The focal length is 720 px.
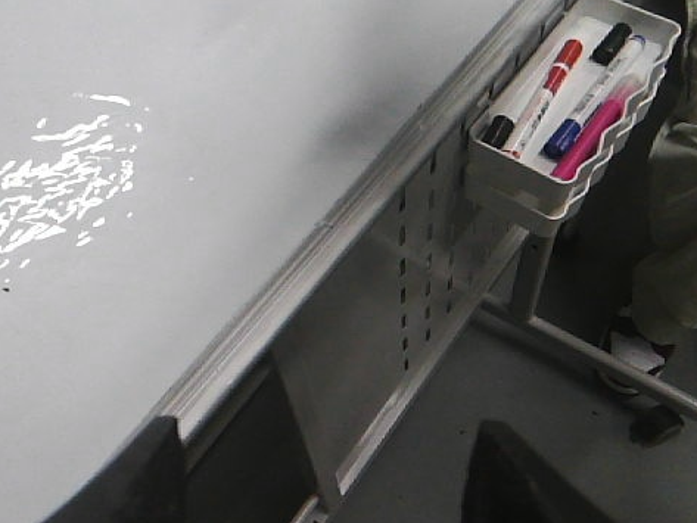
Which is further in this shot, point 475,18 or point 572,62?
point 572,62

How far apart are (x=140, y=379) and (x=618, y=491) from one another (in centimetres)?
102.0

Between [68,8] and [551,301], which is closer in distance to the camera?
[68,8]

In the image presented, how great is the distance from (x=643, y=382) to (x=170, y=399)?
3.272 ft

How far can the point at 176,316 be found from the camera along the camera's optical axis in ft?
0.88

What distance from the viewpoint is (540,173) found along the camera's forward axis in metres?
0.52

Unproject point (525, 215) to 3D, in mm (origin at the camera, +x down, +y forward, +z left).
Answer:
(-35, 565, -136)

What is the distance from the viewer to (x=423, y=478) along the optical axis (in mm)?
1127

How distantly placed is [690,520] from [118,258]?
3.535ft

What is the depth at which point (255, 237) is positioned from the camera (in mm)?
282

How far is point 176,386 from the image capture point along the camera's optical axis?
0.27m

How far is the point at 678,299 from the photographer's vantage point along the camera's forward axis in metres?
1.03

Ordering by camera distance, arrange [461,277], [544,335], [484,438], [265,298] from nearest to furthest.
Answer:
[484,438] → [265,298] → [461,277] → [544,335]

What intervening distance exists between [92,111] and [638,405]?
3.629ft

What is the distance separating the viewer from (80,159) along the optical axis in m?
0.26

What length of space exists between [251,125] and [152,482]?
20.6 cm

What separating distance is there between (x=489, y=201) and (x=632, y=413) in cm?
74.9

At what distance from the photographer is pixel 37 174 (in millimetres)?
249

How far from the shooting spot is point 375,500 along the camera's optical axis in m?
1.11

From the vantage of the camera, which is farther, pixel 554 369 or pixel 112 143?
pixel 554 369

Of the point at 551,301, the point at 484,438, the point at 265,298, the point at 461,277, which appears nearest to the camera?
the point at 484,438

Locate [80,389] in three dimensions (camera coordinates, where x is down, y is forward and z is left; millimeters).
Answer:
(45, 255, 95)

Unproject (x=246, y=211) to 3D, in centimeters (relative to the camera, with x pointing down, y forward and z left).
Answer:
(-1.9, 28.0, 3.9)
